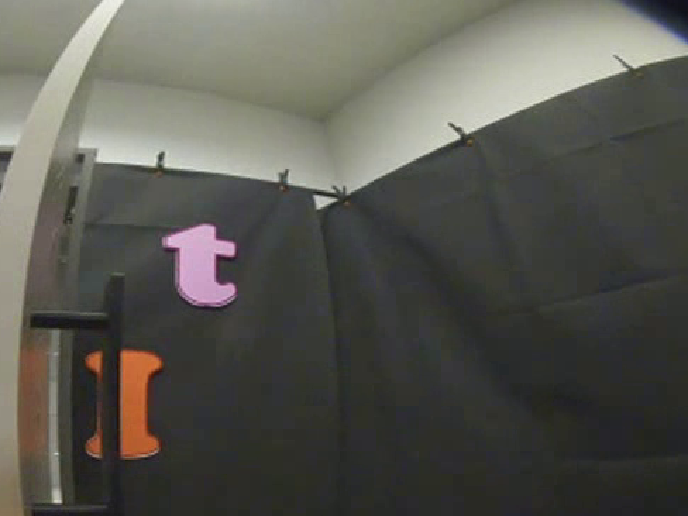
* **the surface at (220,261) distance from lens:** 1.27 metres
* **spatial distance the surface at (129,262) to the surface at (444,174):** 0.93 metres
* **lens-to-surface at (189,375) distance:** 1.04 metres
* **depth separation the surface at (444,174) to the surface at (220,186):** 0.20 metres
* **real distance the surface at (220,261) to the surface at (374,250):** 0.47 metres
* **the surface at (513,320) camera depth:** 0.96 metres
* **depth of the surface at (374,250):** 1.39 metres
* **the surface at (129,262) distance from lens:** 1.13 metres
